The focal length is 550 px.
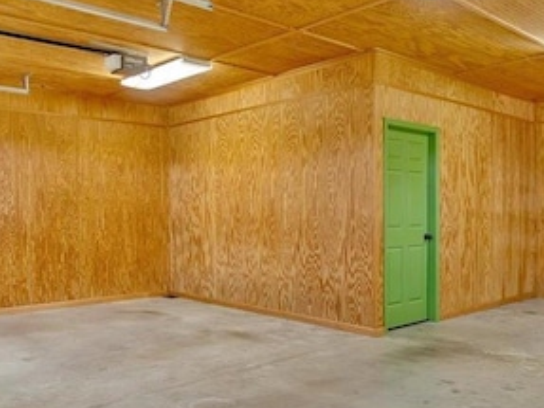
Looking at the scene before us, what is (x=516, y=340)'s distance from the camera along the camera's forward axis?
5416mm

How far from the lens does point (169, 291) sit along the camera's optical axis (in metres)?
8.06

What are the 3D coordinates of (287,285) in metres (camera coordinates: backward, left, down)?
(-6.33, -0.15, 0.94)

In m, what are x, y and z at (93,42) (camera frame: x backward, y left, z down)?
(-5.14, 1.70, -1.52)

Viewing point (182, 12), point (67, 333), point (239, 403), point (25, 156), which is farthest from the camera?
point (25, 156)

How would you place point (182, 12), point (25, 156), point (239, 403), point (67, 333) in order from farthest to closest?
1. point (25, 156)
2. point (67, 333)
3. point (182, 12)
4. point (239, 403)

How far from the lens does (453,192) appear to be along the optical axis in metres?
6.68

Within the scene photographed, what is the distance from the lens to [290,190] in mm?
6341

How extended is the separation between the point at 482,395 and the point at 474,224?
11.6ft

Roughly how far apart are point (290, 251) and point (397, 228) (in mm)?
1203

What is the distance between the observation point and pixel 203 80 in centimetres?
662

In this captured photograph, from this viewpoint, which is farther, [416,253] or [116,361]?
[416,253]

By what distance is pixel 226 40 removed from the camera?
5.13 m

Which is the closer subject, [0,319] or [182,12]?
[182,12]

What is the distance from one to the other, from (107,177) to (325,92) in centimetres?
330

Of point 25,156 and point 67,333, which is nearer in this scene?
point 67,333

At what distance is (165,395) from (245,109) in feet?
13.6

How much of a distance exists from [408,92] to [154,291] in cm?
444

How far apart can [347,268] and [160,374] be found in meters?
2.38

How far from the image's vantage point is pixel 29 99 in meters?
6.73

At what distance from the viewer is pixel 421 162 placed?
634 centimetres

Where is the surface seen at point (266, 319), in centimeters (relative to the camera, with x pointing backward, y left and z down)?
(-625, 9, 132)

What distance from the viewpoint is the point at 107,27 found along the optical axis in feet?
15.4
